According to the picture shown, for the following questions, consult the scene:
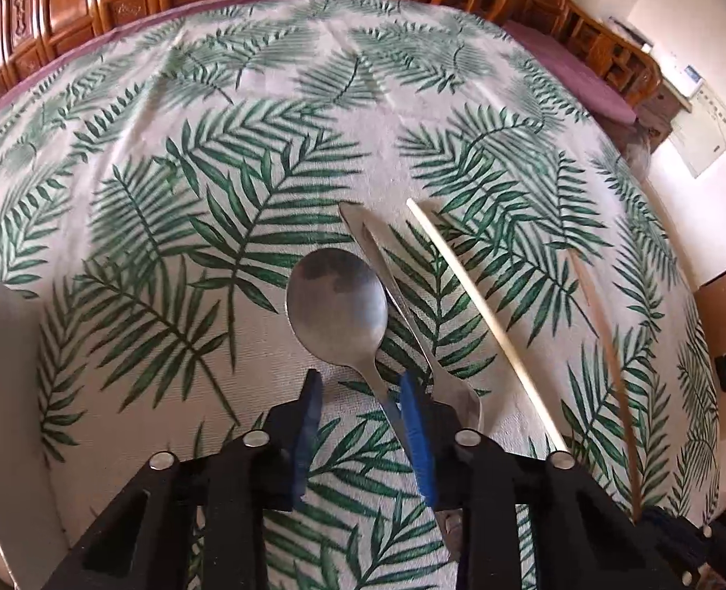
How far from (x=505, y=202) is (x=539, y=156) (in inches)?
3.21

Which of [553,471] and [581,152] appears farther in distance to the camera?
[581,152]

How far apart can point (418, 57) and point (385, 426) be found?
32.6cm

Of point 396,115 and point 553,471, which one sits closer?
point 553,471

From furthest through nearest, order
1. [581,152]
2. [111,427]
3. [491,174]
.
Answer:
[581,152], [491,174], [111,427]

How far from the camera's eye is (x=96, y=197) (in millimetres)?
149

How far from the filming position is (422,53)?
0.26 meters

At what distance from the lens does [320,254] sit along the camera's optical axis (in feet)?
0.44

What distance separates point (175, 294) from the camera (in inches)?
5.34

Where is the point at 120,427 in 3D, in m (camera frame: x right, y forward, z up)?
(-0.113, 0.107, -0.061)

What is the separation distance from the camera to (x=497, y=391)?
141mm

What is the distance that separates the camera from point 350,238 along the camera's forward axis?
0.525 feet

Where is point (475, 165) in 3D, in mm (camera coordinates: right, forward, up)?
(77, 197, 89)

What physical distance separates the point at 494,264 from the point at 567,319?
5.9 cm

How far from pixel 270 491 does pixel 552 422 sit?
141mm

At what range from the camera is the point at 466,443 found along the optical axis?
0.07 metres

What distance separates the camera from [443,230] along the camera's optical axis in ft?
0.56

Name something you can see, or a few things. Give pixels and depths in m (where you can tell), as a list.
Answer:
- pale bamboo chopstick [490, 319]: 0.151 m
- white rectangular plastic tray [10, 413]
- round-bowled stainless steel spoon [338, 306]: 0.135 m
- palm-leaf printed tablecloth [181, 205]: 0.154 m
